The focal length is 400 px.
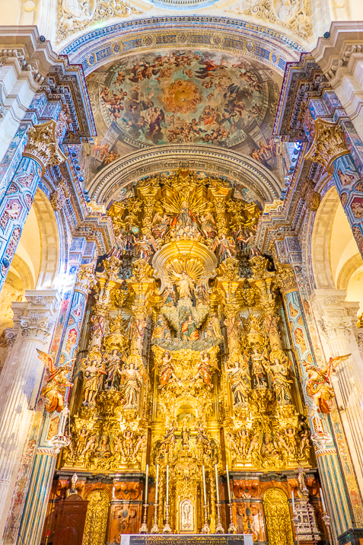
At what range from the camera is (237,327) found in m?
13.1

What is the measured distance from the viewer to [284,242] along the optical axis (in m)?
12.4

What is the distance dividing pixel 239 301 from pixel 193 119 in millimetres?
6988

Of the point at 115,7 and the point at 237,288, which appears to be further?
the point at 237,288

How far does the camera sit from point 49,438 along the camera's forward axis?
28.7 feet

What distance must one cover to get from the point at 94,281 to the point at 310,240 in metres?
6.45

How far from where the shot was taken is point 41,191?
1012 cm

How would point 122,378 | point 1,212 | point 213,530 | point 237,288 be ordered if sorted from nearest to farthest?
point 1,212, point 213,530, point 122,378, point 237,288

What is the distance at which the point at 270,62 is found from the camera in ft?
35.5

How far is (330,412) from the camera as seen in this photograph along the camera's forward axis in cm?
893

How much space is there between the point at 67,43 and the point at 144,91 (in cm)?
474

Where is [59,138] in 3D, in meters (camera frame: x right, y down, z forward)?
(-2.73, -3.01, 8.90)

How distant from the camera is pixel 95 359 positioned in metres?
11.5

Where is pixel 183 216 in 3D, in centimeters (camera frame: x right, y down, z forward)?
(9, -225, 1599)

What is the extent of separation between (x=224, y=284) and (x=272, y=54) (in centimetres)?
713

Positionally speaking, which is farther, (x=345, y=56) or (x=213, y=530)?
(x=213, y=530)

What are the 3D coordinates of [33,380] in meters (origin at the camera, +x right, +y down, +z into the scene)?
(-3.35, 2.46, 9.00)

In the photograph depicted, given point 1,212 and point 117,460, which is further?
point 117,460

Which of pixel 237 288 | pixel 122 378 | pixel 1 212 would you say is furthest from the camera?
pixel 237 288

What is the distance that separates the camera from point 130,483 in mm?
10361

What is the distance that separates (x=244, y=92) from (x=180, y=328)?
8408 millimetres

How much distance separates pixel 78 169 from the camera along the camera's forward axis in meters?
11.9

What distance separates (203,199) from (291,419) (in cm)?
939
